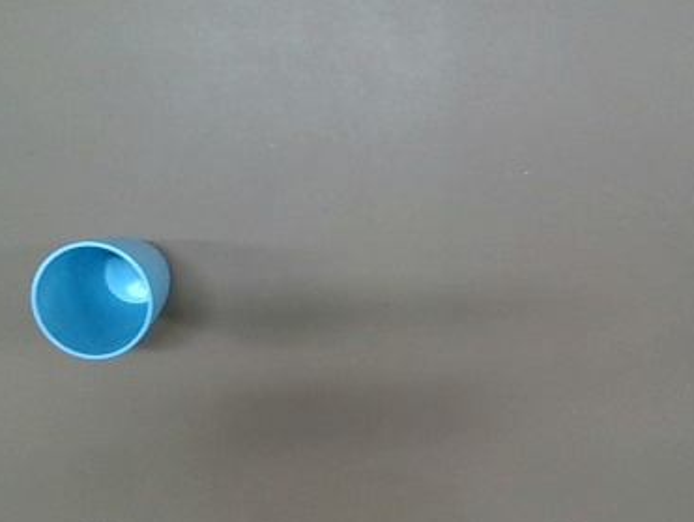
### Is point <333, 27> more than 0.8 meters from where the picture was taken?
No.

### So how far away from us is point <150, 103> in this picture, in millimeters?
Around 555 millimeters.

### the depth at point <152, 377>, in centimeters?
It's 59.6 centimeters away.

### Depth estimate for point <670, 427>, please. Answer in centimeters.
It's about 60.6 centimeters away.

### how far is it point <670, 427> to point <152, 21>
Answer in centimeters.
approx 53.2 centimeters

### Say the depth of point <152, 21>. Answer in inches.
Depth: 21.4 inches.

